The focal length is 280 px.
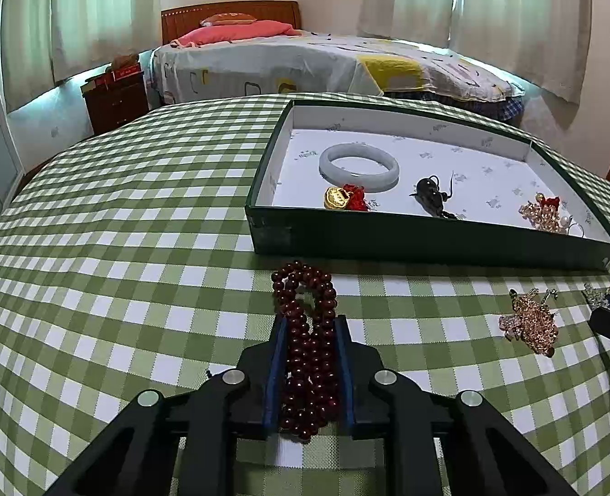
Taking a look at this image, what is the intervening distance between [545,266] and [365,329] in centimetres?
15.4

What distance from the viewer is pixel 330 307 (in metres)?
0.129

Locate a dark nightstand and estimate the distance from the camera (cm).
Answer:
[115,97], 139.0 cm

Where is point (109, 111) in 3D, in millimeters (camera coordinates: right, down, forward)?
(-1354, -951, 1416)

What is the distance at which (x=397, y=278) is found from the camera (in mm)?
152

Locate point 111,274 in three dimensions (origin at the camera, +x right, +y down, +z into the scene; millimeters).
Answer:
(-126, 16, 150)

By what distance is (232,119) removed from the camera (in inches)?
13.51

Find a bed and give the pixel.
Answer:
(310,62)

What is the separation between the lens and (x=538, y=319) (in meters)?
0.123

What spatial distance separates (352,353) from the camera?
8.6 centimetres

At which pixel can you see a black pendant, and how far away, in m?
[431,193], 0.193 m

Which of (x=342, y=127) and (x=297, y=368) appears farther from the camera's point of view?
(x=342, y=127)

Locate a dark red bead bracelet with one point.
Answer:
(306, 324)

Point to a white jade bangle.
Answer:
[358, 167]

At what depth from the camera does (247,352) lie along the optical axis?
88 millimetres

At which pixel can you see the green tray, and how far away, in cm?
(402, 243), 14.8 cm

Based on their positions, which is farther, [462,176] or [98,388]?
[462,176]

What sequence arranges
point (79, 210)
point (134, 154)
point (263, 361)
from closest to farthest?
point (263, 361) < point (79, 210) < point (134, 154)

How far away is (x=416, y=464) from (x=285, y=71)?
0.768m

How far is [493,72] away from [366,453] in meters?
1.925

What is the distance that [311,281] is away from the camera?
0.451 ft

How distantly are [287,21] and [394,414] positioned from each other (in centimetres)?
303.8

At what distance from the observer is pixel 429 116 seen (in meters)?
0.281
